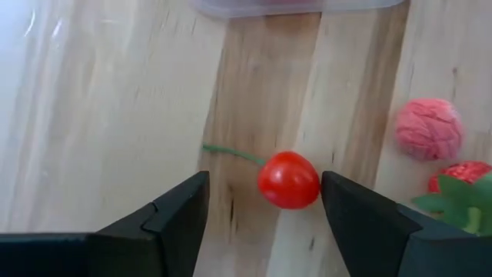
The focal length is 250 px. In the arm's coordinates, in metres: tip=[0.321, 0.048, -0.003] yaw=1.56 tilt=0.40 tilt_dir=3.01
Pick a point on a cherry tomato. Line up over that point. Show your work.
Cherry tomato: pixel (289, 185)
Spot straight below the gripper: (271, 184)
Error right in the picture ≈ 0.006 m
Error up in the picture ≈ 0.001 m
Picture right, in the arm's axes = (cos(yaw), sin(yaw)) = (cos(1.56), sin(1.56)) = (0.011, 1.000)
Picture up, in the arm's axes = (-sin(yaw), cos(yaw)) = (-1.000, 0.011)
Move = error right × picture right + error up × picture up = 0.006 × (0.011, 1.000) + 0.001 × (-1.000, 0.011) = (-0.001, 0.006) m
New position = tip + move = (0.321, 0.048) + (-0.001, 0.006) = (0.320, 0.054) m
Distance to move = √((-0.001)² + 0.006²) = 0.006 m
Lined up before the move (within 0.02 m)? 0.006 < 0.02, so yes
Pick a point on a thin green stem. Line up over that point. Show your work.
Thin green stem: pixel (212, 148)
Spot straight below the gripper: (271, 184)
Error right in the picture ≈ -0.026 m
Error up in the picture ≈ 0.016 m
Picture right, in the arm's axes = (cos(yaw), sin(yaw)) = (cos(1.56), sin(1.56)) = (0.011, 1.000)
Picture up, in the arm's axes = (-sin(yaw), cos(yaw)) = (-1.000, 0.011)
Move = error right × picture right + error up × picture up = -0.026 × (0.011, 1.000) + 0.016 × (-1.000, 0.011) = (-0.016, -0.026) m
New position = tip + move = (0.321, 0.048) + (-0.016, -0.026) = (0.305, 0.022) m
Distance to move = √((-0.016)² + (-0.026)²) = 0.031 m
Lined up before the move (within 0.02 m)? 0.031 ≥ 0.02, so no
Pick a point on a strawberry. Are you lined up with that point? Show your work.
Strawberry: pixel (469, 170)
Spot straight below the gripper: (271, 184)
Error right in the picture ≈ 0.082 m
Error up in the picture ≈ 0.007 m
Picture right, in the arm's axes = (cos(yaw), sin(yaw)) = (cos(1.56), sin(1.56)) = (0.011, 1.000)
Picture up, in the arm's axes = (-sin(yaw), cos(yaw)) = (-1.000, 0.011)
Move = error right × picture right + error up × picture up = 0.082 × (0.011, 1.000) + 0.007 × (-1.000, 0.011) = (-0.006, 0.082) m
New position = tip + move = (0.321, 0.048) + (-0.006, 0.082) = (0.315, 0.130) m
Distance to move = √((-0.006)² + 0.082²) = 0.082 m
Lined up (within 0.02 m)? 0.082 ≥ 0.02, so no
